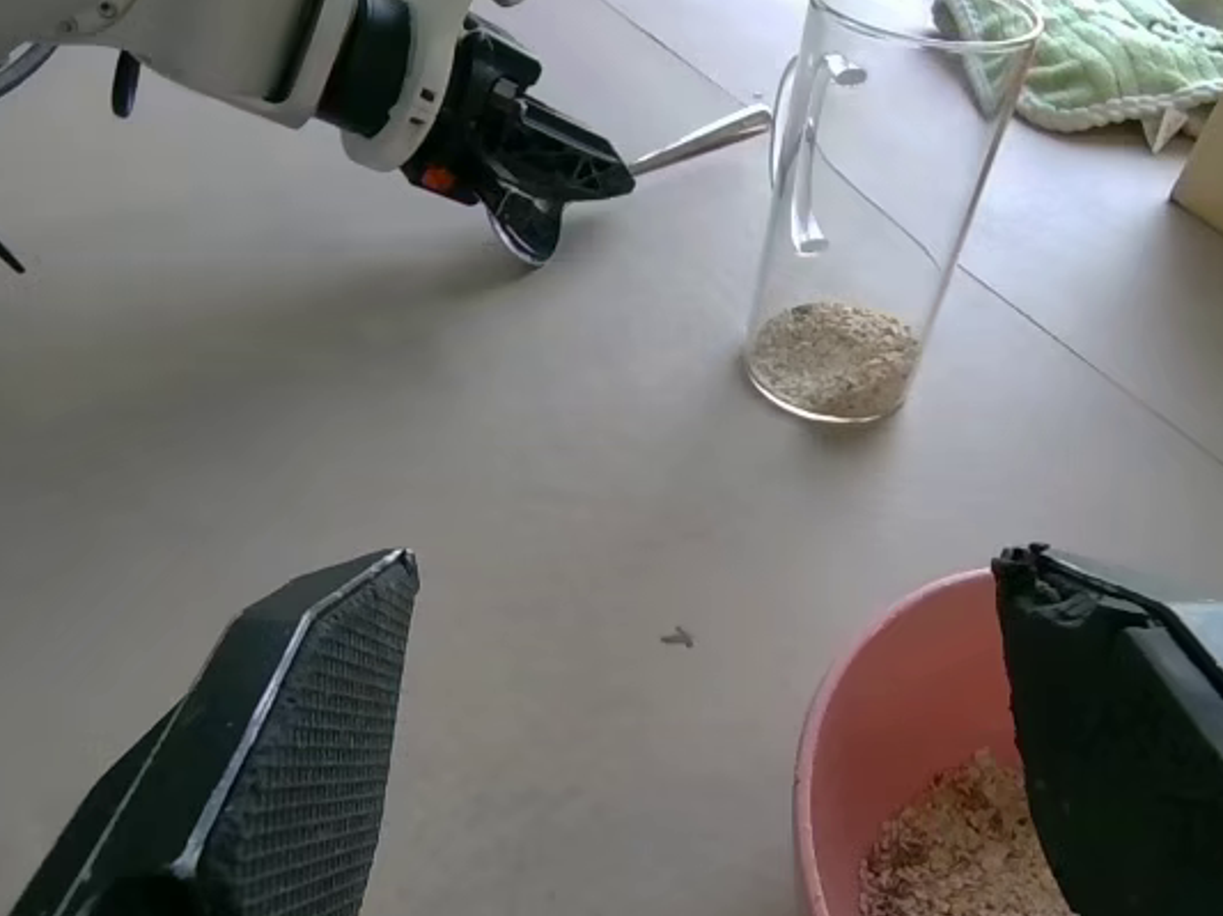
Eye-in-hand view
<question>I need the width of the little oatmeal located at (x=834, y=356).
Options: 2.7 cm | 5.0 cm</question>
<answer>5.0 cm</answer>
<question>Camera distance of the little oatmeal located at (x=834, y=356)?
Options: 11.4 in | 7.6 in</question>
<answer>11.4 in</answer>
